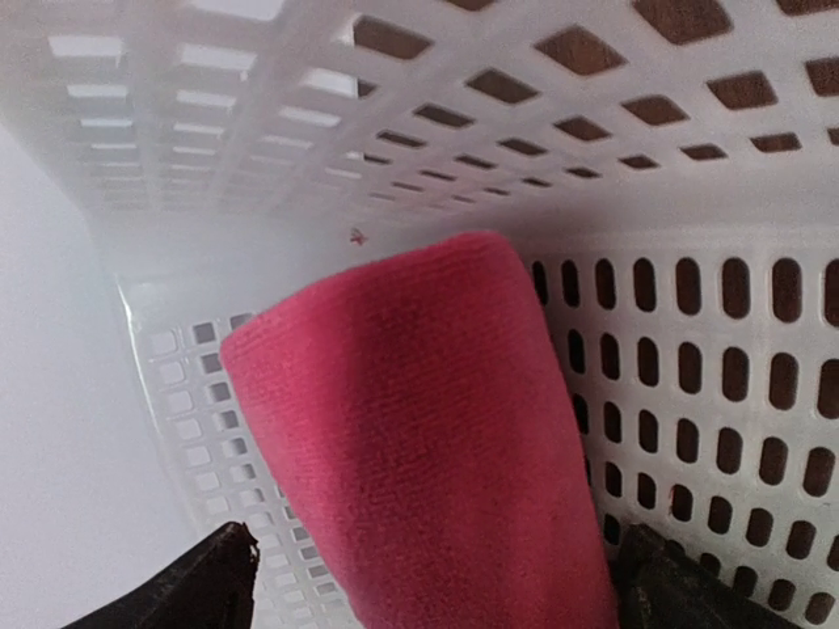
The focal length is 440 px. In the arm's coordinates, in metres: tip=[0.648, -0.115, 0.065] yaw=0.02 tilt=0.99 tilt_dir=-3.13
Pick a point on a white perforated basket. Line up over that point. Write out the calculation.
White perforated basket: pixel (607, 157)
Where the gripper would land: (435, 556)
Offset right in the image ≈ 0.012 m
Offset up in the image ≈ 0.086 m
Image right, in the arm's axes = (cos(yaw), sin(yaw)) = (cos(0.02), sin(0.02)) = (1.000, 0.020)
Image up, in the arm's axes = (-sin(yaw), cos(yaw)) = (-0.020, 1.000)
Move = offset right × image right + offset up × image up = 0.012 × (1.000, 0.020) + 0.086 × (-0.020, 1.000) = (0.010, 0.086) m
New position = tip + move = (0.648, -0.115) + (0.010, 0.086) = (0.658, -0.029) m
Distance to move = √(0.010² + 0.086²) = 0.087 m
Lined up to begin with (within 0.02 m)? 0.087 ≥ 0.02, so no
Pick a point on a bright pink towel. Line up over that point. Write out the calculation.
Bright pink towel: pixel (400, 387)
Where the gripper would land: (435, 556)
Offset right in the image ≈ -0.006 m
Offset up in the image ≈ 0.046 m
Image right, in the arm's axes = (cos(yaw), sin(yaw)) = (cos(0.02), sin(0.02)) = (1.000, 0.020)
Image up, in the arm's axes = (-sin(yaw), cos(yaw)) = (-0.020, 1.000)
Move = offset right × image right + offset up × image up = -0.006 × (1.000, 0.020) + 0.046 × (-0.020, 1.000) = (-0.007, 0.046) m
New position = tip + move = (0.648, -0.115) + (-0.007, 0.046) = (0.641, -0.069) m
Distance to move = √((-0.007)² + 0.046²) = 0.047 m
Lined up to begin with (within 0.02 m)? 0.047 ≥ 0.02, so no
